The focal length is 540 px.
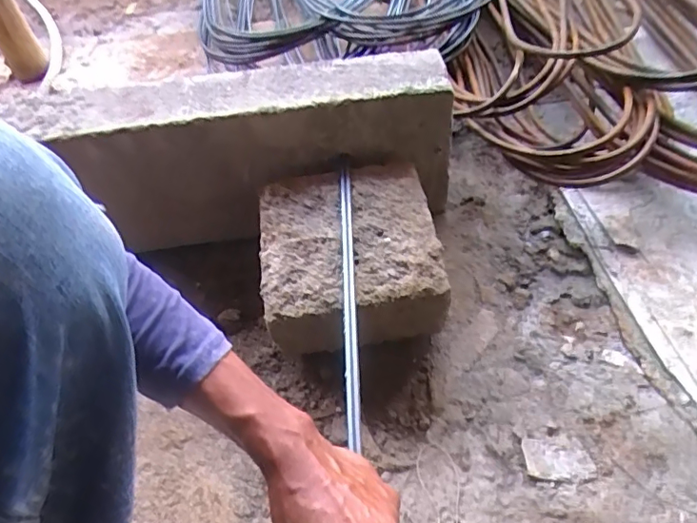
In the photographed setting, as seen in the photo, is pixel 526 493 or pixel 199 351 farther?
pixel 526 493

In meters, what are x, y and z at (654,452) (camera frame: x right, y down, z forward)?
(0.297, 0.185, 0.527)

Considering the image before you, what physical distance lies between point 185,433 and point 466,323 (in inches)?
13.63

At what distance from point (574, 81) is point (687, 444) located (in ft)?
1.756

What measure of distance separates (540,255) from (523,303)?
8.3 centimetres

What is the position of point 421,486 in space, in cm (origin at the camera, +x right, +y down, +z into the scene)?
(7.6, 23.4, 56.5)

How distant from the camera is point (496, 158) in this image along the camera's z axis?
2.721 ft

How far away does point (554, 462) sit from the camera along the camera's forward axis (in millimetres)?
538

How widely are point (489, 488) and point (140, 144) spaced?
1.837 ft

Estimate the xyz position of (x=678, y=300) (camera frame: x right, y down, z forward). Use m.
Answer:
(0.378, 0.044, 0.621)

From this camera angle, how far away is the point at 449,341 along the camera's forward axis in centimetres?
64.6

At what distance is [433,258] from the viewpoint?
0.584m

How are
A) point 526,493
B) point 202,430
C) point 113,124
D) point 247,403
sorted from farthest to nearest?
point 113,124, point 202,430, point 526,493, point 247,403

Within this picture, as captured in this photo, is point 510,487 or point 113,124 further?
point 113,124

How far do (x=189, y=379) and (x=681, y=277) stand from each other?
0.565 meters

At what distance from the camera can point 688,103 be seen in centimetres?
84.6

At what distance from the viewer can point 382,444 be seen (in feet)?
1.979

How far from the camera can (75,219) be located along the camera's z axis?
0.209 metres

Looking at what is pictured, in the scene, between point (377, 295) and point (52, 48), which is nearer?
point (377, 295)

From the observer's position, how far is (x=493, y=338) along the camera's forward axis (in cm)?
64.5

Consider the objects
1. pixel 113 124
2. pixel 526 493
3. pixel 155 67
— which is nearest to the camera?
pixel 526 493

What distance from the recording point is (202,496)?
1.758 feet

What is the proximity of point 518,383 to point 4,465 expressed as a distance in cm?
51.0
